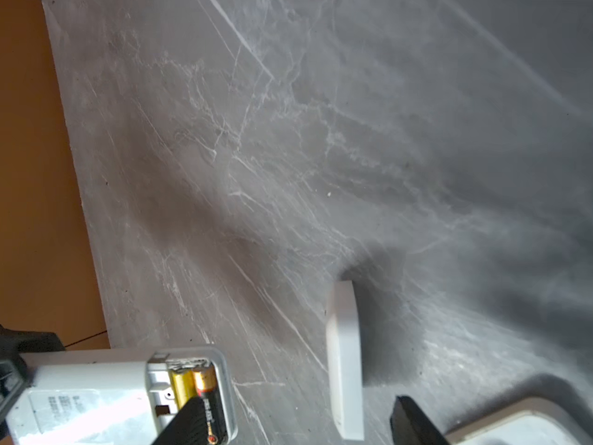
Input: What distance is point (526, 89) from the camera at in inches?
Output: 3.6 inches
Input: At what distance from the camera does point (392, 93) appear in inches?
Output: 4.8 inches
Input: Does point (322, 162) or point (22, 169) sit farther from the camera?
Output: point (22, 169)
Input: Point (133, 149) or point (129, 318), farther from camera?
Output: point (129, 318)
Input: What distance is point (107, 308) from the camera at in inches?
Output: 20.9 inches
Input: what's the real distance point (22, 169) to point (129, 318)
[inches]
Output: 11.0 inches
